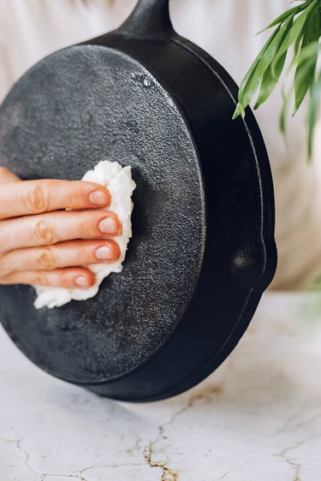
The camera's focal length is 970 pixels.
Does the spot at (308, 347) lie farther from the camera than the spot at (216, 145)?
yes

Let me know the depth of the white cloth located at (123, 213). Answer in mm. Roughly is fine.
662 millimeters or so.

Roughly how far is the white cloth located at (123, 213) from the spot at (213, 343) in the actual scene (mm)? Roughly is fine.
approx 109 millimeters

So how far away from us is the spot at (171, 262) in this picture (mm)? Roughly is fine.
I'd estimate 646 millimeters.

How far off is the spot at (213, 343) from whoever took this picture (mm)? Roughly is fine.
Close to 666 millimeters.

Roughly how far is the spot at (216, 145) from the spot at (171, 262) in the actual scene (mm)? Roughly is fine.
Somewhere around 83 millimeters.

